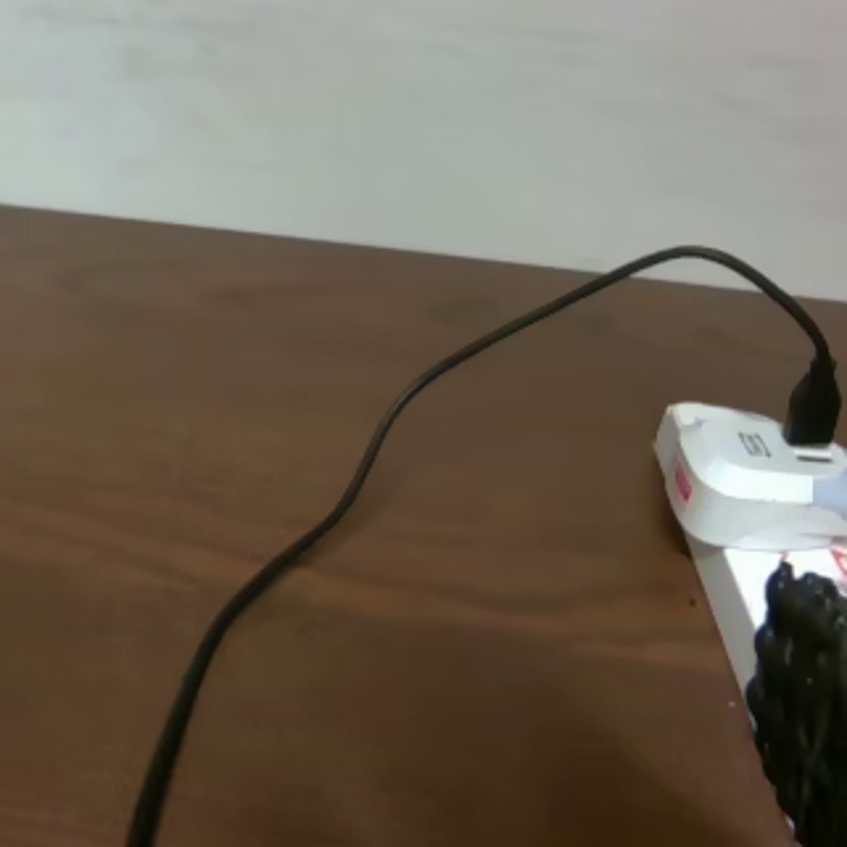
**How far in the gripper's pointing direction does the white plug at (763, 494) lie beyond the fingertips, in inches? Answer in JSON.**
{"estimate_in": 7.6}

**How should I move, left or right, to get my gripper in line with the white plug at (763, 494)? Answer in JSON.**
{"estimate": "right"}

